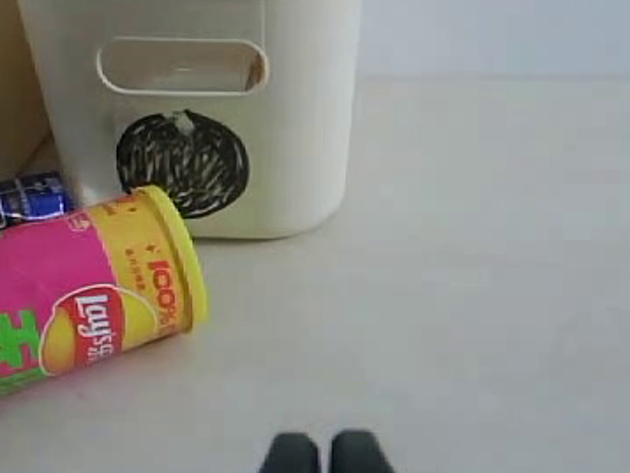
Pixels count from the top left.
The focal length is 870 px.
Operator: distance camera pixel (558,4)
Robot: I'd say 64.7 centimetres.
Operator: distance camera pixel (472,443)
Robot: I'd say 36.0 centimetres.
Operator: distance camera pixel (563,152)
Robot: I'd say 58.1 centimetres.
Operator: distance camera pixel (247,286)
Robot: I'd say 45.5 centimetres.
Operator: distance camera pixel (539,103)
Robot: I'd say 64.9 centimetres.
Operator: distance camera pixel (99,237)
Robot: I'd say 37.5 centimetres.
